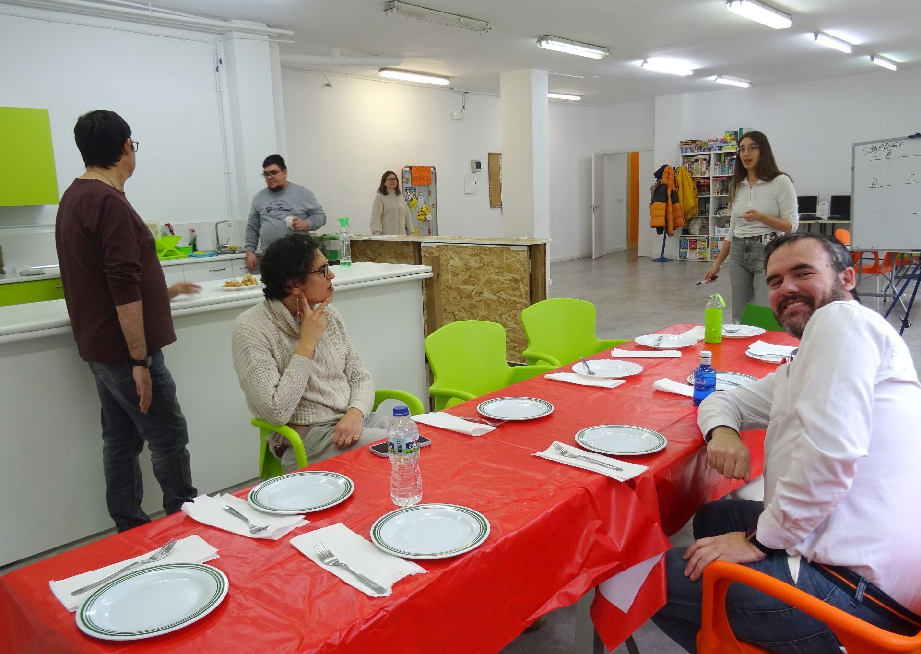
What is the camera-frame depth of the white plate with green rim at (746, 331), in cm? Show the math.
Edge pixels: (722, 330), (765, 331)
Physical span across the line of sight: about 20.5 cm
Span in pixels = sqrt((765 - 722)^2 + (331 - 330)^2) = 43 px
Focal length: about 660 px
Depth = focal length * physical span / span in pixels = 660 * 20.5 / 43 = 314.7 cm
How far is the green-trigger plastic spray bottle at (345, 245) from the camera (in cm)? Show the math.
Edge pixels: (343, 217), (345, 267)
Physical span across the line of sight: about 33.7 cm
Span in pixels = sqrt((345 - 343)^2 + (267 - 217)^2) = 50 px
Depth = focal length * physical span / span in pixels = 660 * 33.7 / 50 = 444.8 cm
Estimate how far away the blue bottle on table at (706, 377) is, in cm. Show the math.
Edge pixels: (701, 350), (699, 404)
Physical span across the line of sight: about 17.1 cm
Span in pixels = sqrt((701 - 699)^2 + (404 - 350)^2) = 54 px
Depth = focal length * physical span / span in pixels = 660 * 17.1 / 54 = 209.0 cm
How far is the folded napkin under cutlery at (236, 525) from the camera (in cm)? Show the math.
Edge pixels: (181, 509), (308, 522)
Physical span across the line of sight: about 27.4 cm
Span in pixels = sqrt((308 - 181)^2 + (522 - 509)^2) = 128 px
Depth = focal length * physical span / span in pixels = 660 * 27.4 / 128 = 141.3 cm
